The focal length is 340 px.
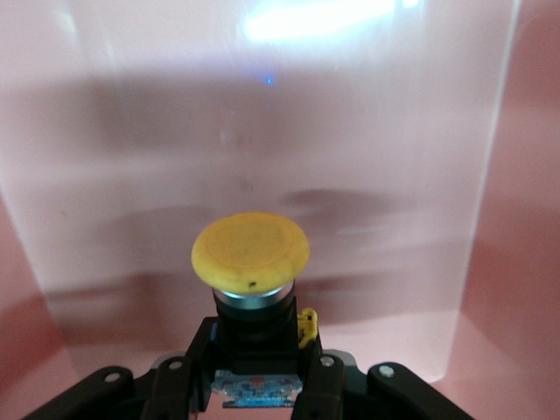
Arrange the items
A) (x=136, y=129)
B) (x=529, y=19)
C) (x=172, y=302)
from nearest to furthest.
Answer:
(x=529, y=19) < (x=136, y=129) < (x=172, y=302)

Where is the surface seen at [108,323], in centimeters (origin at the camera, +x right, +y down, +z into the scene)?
(-9.8, 6.3, 18.9)

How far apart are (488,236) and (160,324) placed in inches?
6.75

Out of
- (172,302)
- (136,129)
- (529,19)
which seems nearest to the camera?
(529,19)

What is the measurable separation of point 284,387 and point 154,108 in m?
0.125

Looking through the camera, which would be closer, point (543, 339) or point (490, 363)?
point (543, 339)

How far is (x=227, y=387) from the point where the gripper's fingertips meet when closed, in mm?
34

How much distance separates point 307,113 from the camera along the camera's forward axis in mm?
141

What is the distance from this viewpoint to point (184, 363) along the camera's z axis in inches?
4.63

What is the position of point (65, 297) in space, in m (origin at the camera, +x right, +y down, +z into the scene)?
(-0.118, 0.046, 0.182)

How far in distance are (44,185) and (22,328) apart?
0.247 feet

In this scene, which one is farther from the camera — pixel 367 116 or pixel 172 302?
pixel 172 302

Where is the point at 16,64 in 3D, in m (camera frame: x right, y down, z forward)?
(-0.107, -0.059, 0.135)

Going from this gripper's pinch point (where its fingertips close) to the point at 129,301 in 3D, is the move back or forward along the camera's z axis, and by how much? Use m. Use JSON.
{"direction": "forward", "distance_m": 0.019}

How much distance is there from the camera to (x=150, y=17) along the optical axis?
0.418ft

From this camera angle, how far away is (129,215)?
6.36 inches

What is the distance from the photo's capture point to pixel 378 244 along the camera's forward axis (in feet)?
0.543

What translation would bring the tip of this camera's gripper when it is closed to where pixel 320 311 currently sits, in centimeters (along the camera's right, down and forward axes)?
(3.2, -0.6, 2.0)

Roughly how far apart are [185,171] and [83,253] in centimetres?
7.1

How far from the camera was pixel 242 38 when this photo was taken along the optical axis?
0.426 feet

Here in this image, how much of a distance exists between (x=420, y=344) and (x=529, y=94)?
13.6 cm

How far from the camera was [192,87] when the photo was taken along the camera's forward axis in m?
0.137

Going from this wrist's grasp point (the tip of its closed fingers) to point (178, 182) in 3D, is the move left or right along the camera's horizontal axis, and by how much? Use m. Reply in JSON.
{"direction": "left", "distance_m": 0.037}

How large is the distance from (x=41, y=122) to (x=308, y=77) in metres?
0.115

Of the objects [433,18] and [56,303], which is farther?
[56,303]

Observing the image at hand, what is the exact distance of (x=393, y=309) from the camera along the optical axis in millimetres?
181

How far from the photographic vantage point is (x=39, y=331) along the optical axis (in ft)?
0.591
